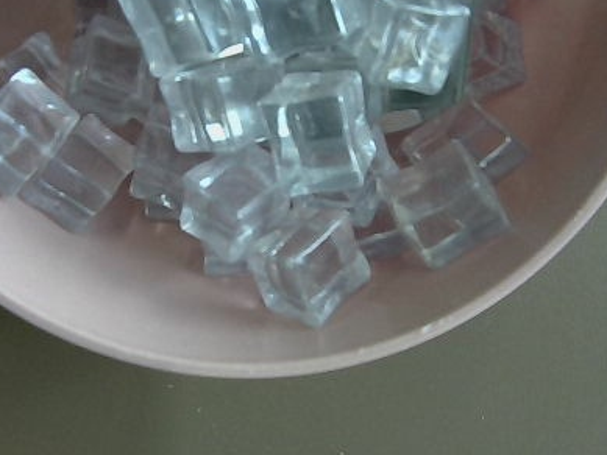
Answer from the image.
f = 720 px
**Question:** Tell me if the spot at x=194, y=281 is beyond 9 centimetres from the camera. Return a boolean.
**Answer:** true

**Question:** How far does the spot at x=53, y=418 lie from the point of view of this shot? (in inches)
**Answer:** roughly 10.8 inches

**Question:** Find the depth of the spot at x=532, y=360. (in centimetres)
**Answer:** roughly 27.6 centimetres

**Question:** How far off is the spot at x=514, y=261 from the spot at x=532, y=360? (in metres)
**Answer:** roughly 0.118 metres

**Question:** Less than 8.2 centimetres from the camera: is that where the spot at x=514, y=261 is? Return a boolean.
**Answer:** false

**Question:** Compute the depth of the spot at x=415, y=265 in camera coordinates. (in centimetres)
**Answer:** roughly 19.4 centimetres

